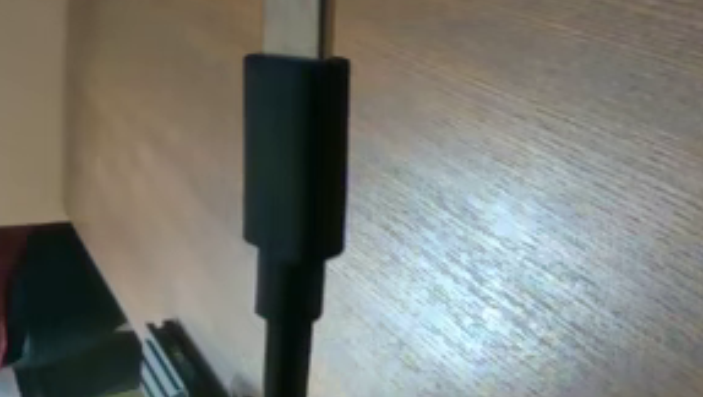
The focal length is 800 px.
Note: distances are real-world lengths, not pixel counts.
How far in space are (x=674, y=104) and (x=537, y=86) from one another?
0.168ft

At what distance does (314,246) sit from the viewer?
0.086 meters

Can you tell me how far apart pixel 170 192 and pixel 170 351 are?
11.6 cm

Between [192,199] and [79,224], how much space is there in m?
0.337

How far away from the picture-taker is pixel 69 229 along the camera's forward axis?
944 mm

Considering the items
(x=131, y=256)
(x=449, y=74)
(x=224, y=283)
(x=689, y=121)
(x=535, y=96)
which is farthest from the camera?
(x=131, y=256)

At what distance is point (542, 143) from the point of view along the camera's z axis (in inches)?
10.76

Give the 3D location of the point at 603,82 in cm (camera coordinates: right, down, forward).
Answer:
(7.6, -3.6, 25.1)

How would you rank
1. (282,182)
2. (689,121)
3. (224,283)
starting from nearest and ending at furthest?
(282,182) → (689,121) → (224,283)

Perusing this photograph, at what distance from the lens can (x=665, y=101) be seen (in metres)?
0.235

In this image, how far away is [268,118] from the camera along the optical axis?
3.38 inches

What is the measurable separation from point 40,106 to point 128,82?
0.243 metres

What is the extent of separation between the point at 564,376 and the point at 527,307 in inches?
1.00

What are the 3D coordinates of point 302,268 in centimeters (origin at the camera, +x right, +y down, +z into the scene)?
(-0.5, 0.7, 8.6)

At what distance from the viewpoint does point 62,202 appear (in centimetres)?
89.1

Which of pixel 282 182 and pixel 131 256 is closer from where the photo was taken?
pixel 282 182

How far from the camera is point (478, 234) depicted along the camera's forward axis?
30.4 centimetres

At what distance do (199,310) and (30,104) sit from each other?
417 mm

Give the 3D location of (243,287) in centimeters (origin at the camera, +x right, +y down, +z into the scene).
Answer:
(-6.7, 5.4, 48.6)

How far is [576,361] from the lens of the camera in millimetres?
270

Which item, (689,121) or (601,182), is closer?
(689,121)

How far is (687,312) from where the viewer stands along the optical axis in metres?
0.235
